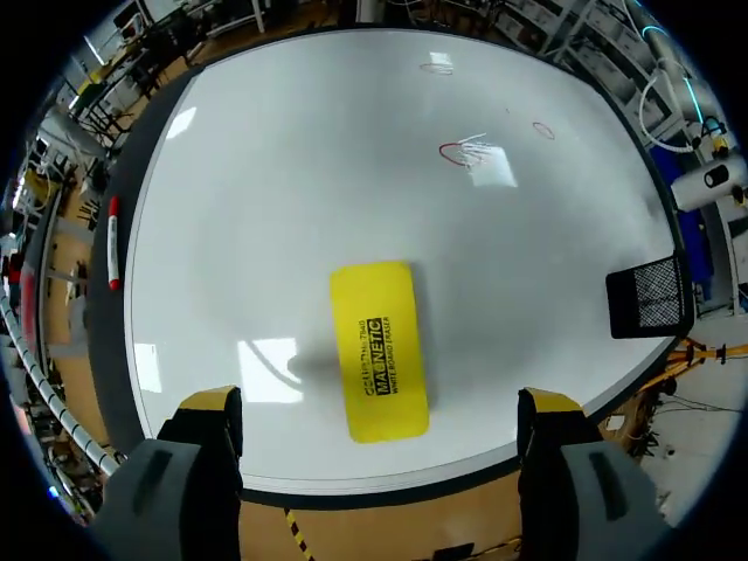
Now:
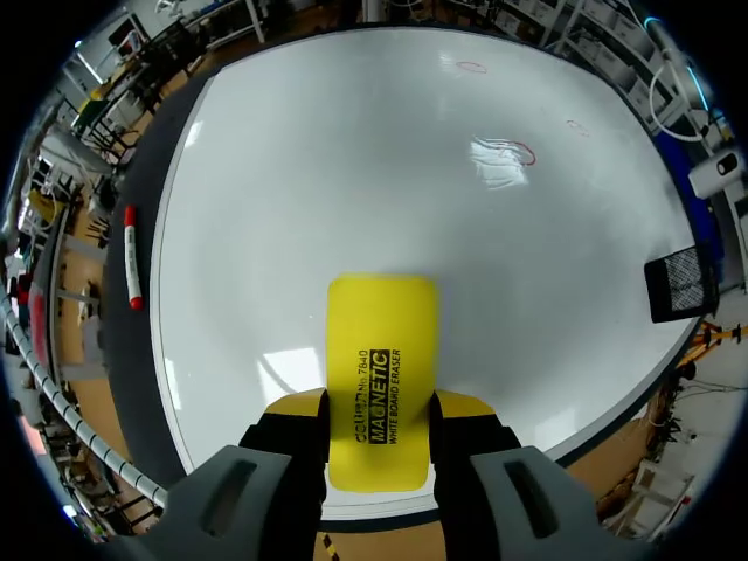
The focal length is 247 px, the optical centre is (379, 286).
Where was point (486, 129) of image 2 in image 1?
[464, 132]
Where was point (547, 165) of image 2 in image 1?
[527, 172]
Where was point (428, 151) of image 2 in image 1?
[396, 155]
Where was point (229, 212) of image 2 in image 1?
[209, 209]
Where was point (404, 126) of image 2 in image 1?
[377, 130]
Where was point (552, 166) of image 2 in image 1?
[532, 173]
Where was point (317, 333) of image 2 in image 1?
[273, 327]
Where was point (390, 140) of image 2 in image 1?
[360, 144]
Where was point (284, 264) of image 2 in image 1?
[250, 262]
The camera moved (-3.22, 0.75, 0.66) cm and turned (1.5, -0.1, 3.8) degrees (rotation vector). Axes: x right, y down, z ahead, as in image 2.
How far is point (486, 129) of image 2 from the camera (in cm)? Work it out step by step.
Same point in image 1: (464, 132)
Lens distortion: too large to triangulate
Depth: about 18.1 cm
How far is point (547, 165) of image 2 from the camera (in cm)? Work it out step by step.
Same point in image 1: (527, 172)
Lens distortion: too large to triangulate
Depth: about 17.4 cm
